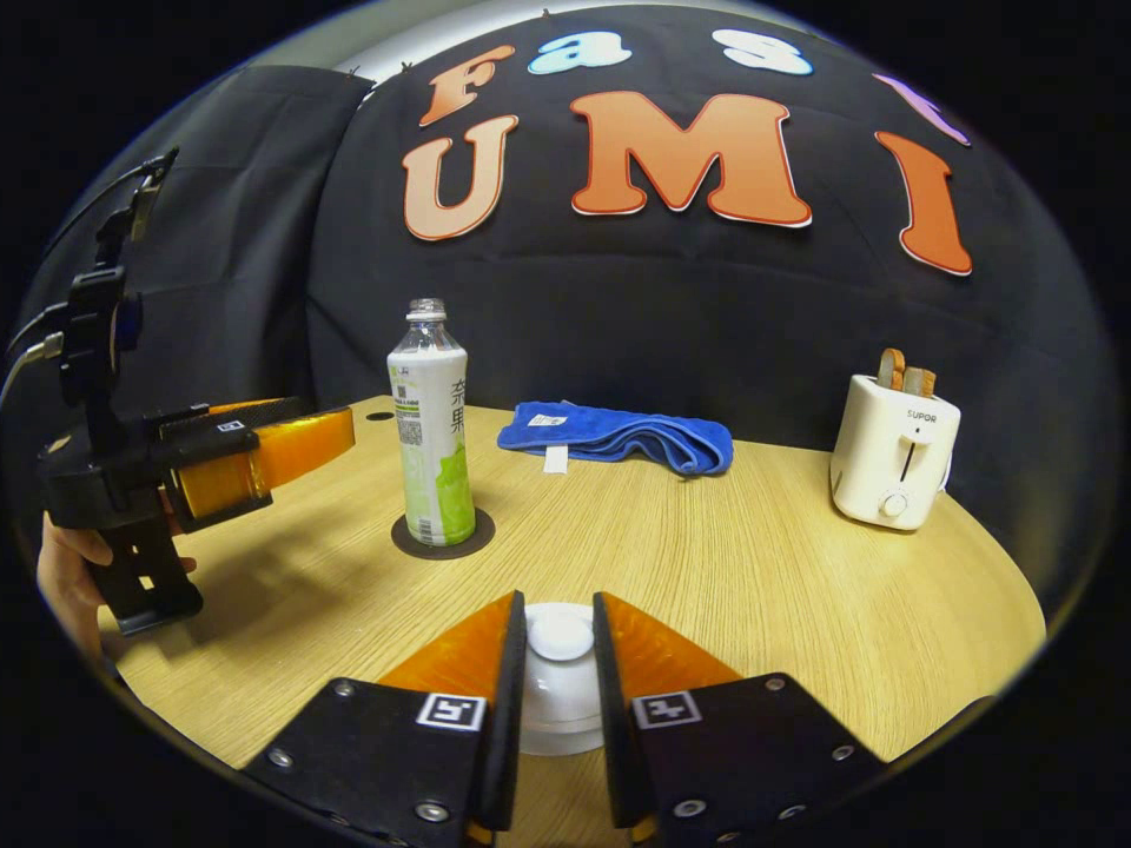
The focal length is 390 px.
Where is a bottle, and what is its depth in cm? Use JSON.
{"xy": [425, 360], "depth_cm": 23.8}
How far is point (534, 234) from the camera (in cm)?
56.8
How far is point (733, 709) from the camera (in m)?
0.061
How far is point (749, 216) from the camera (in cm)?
40.1
